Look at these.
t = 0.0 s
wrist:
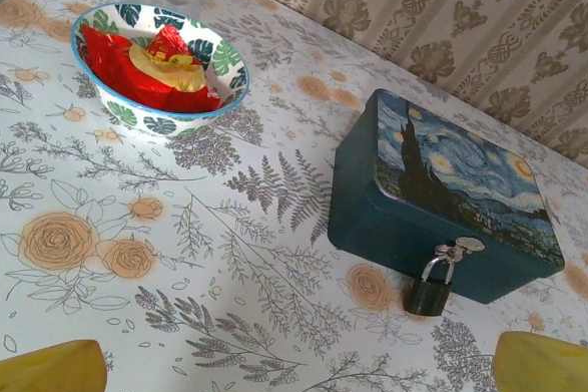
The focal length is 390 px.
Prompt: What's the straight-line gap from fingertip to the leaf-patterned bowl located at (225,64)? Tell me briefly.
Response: 0.276 meters, roughly.

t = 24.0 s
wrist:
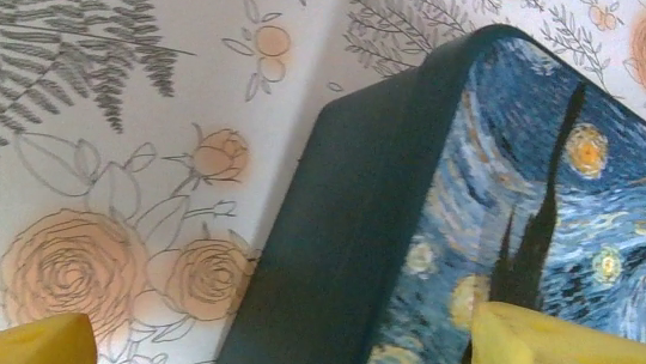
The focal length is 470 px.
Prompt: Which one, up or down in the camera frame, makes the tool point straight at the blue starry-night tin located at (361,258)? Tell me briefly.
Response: Looks like up.

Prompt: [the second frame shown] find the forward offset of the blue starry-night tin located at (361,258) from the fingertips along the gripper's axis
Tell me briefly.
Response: Approximately 0.010 meters.

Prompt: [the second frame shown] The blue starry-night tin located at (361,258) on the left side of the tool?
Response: no

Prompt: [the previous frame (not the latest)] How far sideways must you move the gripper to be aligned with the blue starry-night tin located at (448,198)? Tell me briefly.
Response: About 0.113 meters right.

